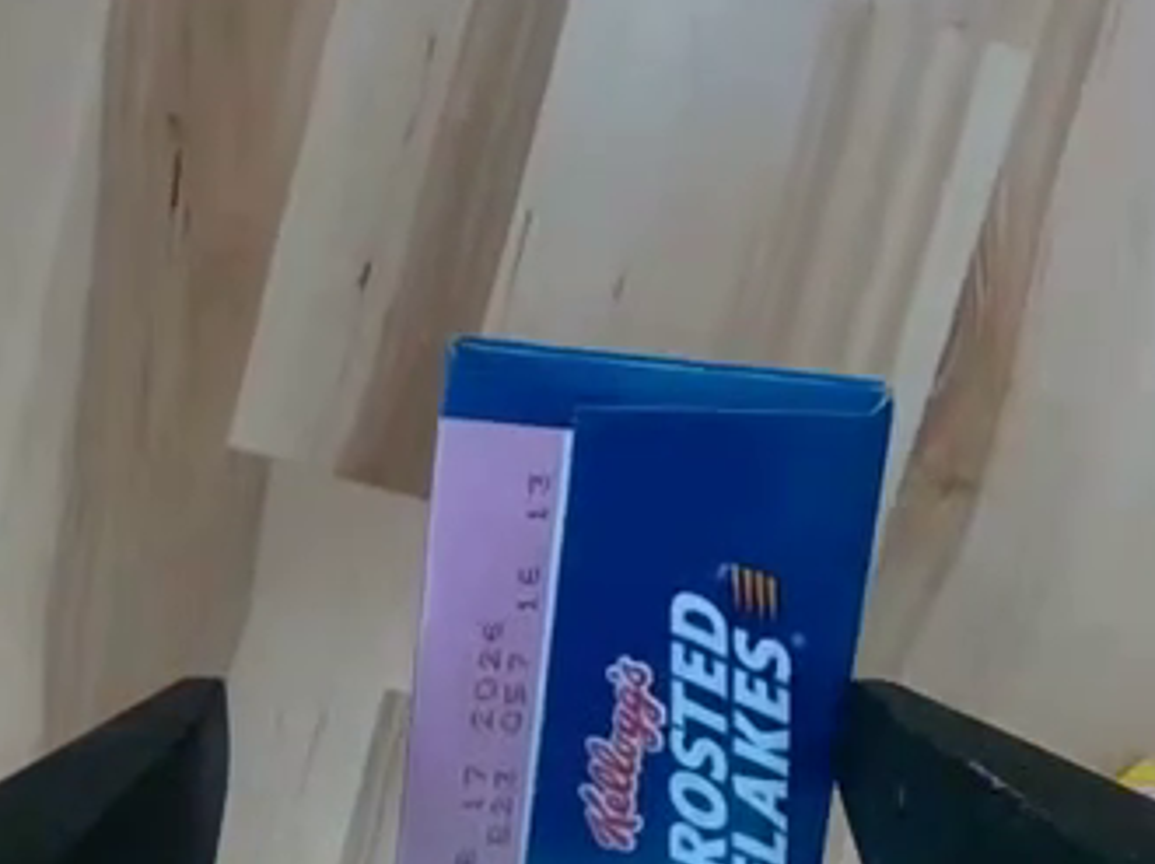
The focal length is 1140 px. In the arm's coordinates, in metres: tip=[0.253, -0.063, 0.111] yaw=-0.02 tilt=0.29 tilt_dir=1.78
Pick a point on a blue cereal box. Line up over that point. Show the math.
Blue cereal box: pixel (649, 739)
Spot straight below the gripper: (549, 735)
Offset right in the image ≈ 0.009 m
Offset up in the image ≈ 0.000 m
Image right, in the arm's axes = (cos(yaw), sin(yaw)) = (cos(-0.02), sin(-0.02)) = (1.000, -0.020)
Image up, in the arm's axes = (-sin(yaw), cos(yaw)) = (0.020, 1.000)
Move = offset right × image right + offset up × image up = 0.009 × (1.000, -0.020) + 0.000 × (0.020, 1.000) = (0.009, 0.000) m
New position = tip + move = (0.253, -0.063) + (0.009, 0.000) = (0.262, -0.063) m
Distance to move = √(0.009² + 0.000²) = 0.009 m
Lined up before the move (within 0.02 m)? 0.009 < 0.02, so yes
